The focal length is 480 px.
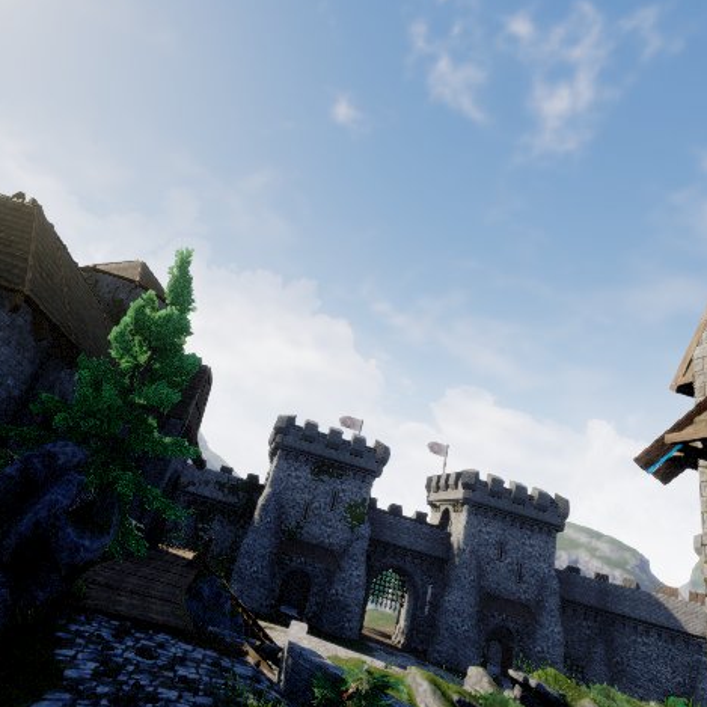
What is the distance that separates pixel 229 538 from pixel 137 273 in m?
31.7

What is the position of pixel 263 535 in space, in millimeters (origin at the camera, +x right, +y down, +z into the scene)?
(-8382, 16443, 44588)

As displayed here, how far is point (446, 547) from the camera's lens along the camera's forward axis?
51.6m

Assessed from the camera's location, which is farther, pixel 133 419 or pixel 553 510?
pixel 553 510

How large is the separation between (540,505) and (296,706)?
4742 centimetres

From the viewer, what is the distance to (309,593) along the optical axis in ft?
148

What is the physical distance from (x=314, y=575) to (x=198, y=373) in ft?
94.7

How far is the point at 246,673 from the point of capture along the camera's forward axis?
9.81m

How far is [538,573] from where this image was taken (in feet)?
165

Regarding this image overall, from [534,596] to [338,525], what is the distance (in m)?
20.3

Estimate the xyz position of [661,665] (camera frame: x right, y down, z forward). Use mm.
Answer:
(27424, 27861, 47019)

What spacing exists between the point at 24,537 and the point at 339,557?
40.6 metres

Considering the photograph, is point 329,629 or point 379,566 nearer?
point 329,629

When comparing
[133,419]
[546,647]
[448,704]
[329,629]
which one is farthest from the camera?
[546,647]

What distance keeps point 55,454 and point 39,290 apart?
13.6 ft

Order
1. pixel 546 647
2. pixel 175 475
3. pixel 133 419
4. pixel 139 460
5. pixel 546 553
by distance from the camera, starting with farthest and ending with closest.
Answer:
pixel 546 553
pixel 546 647
pixel 175 475
pixel 139 460
pixel 133 419

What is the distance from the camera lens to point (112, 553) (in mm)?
19854

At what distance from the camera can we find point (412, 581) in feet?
165

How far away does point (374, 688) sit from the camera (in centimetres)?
771

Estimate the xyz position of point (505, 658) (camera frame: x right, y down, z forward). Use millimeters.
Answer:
(14001, 28269, 47960)

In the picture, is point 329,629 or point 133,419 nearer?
point 133,419

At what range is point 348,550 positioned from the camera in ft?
153

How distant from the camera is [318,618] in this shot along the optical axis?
44214 millimetres
